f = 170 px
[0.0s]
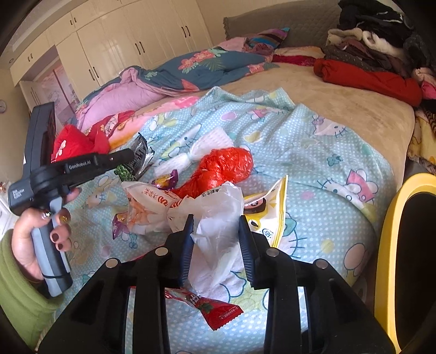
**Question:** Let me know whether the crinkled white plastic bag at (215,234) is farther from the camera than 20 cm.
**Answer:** No

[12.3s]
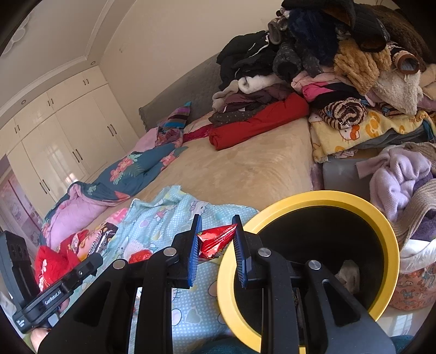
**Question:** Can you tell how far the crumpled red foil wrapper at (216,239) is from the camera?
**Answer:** Around 10.4 cm

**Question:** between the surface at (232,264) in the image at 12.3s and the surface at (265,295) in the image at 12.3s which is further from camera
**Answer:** The surface at (232,264) in the image at 12.3s

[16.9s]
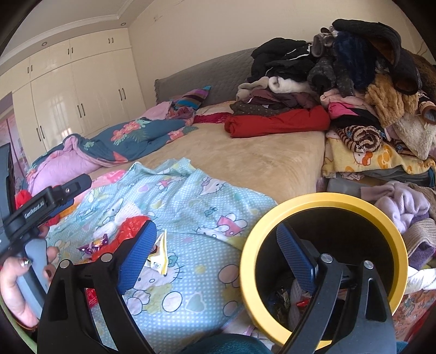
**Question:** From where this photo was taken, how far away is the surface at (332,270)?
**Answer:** Around 5.8 cm

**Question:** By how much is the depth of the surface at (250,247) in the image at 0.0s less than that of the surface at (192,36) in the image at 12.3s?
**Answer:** 117.3 cm

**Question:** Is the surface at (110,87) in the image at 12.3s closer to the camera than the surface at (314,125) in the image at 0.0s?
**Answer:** No

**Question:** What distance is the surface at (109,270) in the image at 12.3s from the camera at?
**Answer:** Around 5.8 cm

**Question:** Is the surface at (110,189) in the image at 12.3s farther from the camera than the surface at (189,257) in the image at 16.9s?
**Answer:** Yes

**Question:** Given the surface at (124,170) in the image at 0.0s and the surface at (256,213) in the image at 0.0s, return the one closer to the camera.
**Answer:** The surface at (256,213) in the image at 0.0s

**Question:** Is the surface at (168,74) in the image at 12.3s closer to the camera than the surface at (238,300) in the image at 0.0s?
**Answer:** No

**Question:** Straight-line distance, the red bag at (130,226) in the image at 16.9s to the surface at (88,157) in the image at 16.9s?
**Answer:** Around 94.9 cm

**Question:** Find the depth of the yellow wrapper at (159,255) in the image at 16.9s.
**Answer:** Around 23.1 cm

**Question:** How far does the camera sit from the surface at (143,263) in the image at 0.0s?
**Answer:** Around 6.6 cm

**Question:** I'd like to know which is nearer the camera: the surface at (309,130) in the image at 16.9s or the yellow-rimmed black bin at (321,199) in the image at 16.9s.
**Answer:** The yellow-rimmed black bin at (321,199) in the image at 16.9s

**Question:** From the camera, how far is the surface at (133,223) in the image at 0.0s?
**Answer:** Around 17.1 cm

